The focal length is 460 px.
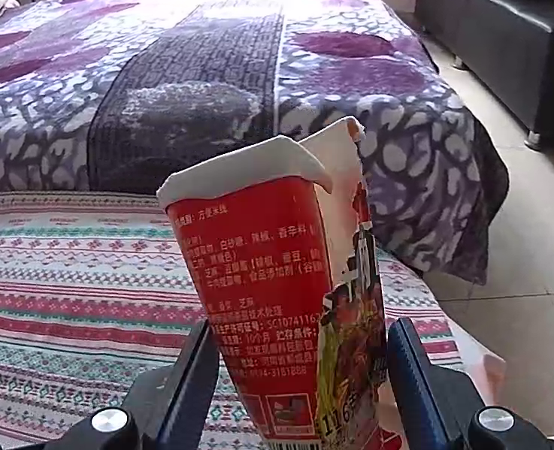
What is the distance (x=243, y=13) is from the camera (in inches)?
41.94

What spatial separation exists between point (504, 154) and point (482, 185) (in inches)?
27.46

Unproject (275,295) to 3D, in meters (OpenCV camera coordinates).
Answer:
(0.000, 0.015, 0.097)

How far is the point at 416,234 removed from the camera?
23.55 inches

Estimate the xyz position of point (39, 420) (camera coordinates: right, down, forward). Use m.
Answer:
(-0.206, 0.167, 0.336)

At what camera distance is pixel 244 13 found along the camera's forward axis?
1.065 m

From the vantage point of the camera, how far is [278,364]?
3.97 inches

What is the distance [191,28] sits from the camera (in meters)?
0.936

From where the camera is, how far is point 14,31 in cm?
128.8

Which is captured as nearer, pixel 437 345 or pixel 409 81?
pixel 437 345

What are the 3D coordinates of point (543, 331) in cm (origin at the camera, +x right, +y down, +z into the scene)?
(47.2, 19.3, 71.1)

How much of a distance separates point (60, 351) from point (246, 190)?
381 mm

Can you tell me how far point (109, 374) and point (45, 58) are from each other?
2.619ft

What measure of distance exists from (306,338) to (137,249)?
43.2cm

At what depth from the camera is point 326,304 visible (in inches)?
3.84

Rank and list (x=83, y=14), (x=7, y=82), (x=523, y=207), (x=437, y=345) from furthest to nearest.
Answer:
(x=83, y=14) > (x=523, y=207) > (x=7, y=82) > (x=437, y=345)

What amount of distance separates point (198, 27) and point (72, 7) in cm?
88.4

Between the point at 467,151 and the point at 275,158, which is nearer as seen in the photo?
the point at 275,158

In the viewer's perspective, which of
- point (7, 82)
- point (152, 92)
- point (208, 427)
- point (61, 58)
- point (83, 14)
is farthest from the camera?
point (83, 14)

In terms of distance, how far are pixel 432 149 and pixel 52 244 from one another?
49.2cm

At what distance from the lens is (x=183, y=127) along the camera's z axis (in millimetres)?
596

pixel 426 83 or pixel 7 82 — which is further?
pixel 7 82

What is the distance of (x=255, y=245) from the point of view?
97mm
